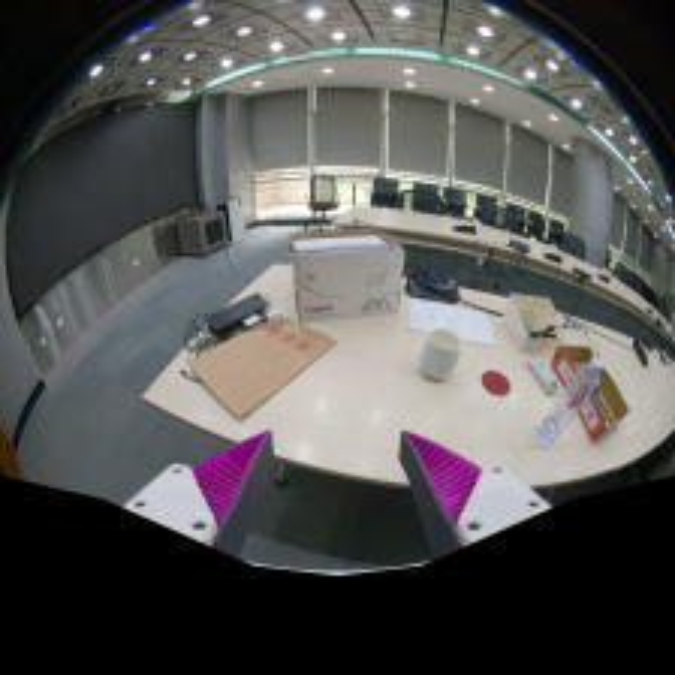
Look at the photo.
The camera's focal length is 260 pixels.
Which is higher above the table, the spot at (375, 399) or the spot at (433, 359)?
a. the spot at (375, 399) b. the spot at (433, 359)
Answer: b
